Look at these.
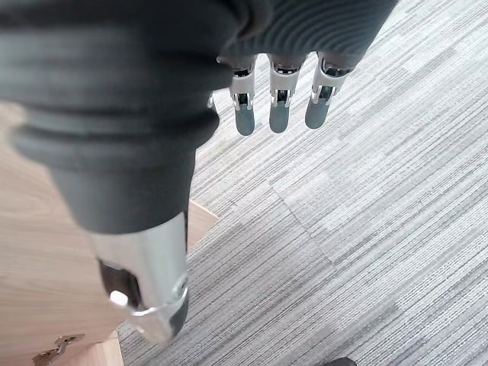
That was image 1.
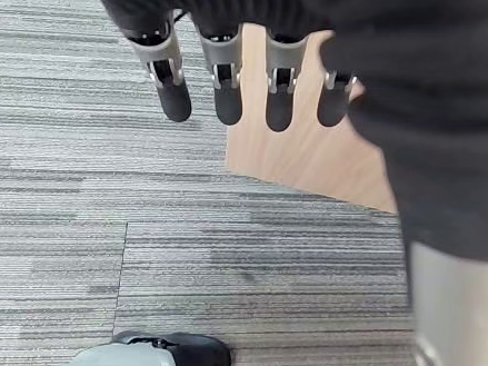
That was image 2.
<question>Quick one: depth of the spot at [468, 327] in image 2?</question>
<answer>6.6 cm</answer>
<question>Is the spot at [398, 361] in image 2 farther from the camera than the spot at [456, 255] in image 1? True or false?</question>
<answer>True</answer>
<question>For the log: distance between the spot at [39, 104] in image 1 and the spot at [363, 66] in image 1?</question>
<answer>78.5 cm</answer>
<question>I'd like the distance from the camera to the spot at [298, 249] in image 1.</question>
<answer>52.3 cm</answer>
